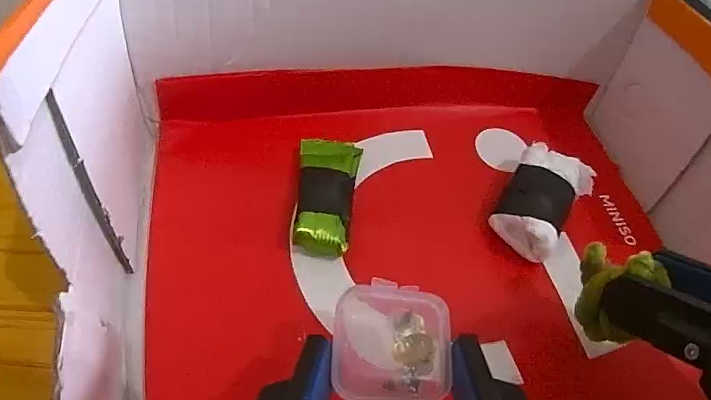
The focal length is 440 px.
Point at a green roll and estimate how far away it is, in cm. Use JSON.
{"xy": [328, 165], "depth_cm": 18.7}
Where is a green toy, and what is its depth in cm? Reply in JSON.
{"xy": [597, 271], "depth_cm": 14.8}
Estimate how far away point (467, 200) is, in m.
0.206
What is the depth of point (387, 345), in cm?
11.7
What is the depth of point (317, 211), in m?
0.169
